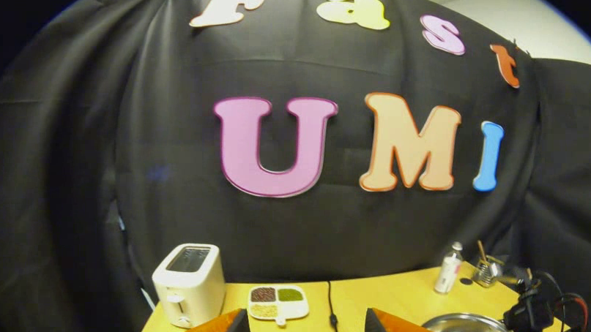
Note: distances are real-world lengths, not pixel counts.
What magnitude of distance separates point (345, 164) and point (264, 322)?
48.4 cm

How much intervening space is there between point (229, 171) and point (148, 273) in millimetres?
481

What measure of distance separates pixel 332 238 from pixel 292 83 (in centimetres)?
49.2

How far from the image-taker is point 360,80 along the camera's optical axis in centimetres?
57.6

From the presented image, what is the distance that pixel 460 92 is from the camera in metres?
0.59

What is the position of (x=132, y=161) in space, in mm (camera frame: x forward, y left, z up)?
(565, 474, 39)

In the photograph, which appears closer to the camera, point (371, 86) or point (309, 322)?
point (309, 322)

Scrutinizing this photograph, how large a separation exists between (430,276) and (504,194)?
0.48 metres

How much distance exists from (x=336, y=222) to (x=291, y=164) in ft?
0.72

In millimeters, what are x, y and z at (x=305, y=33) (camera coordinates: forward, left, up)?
(561, -19, 431)

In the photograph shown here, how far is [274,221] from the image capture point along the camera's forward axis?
60.8cm

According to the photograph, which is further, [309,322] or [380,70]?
[380,70]

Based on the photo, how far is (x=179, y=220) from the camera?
59.8cm

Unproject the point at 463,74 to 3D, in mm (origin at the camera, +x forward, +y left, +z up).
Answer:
(586, -548, 389)

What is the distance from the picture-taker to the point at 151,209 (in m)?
0.59

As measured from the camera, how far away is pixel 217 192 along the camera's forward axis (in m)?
0.59

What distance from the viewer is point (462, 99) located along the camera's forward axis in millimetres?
593

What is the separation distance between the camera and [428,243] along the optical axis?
24.84 inches

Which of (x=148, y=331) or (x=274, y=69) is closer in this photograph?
(x=148, y=331)

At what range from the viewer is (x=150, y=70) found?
55.5 cm

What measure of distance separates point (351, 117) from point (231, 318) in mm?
569
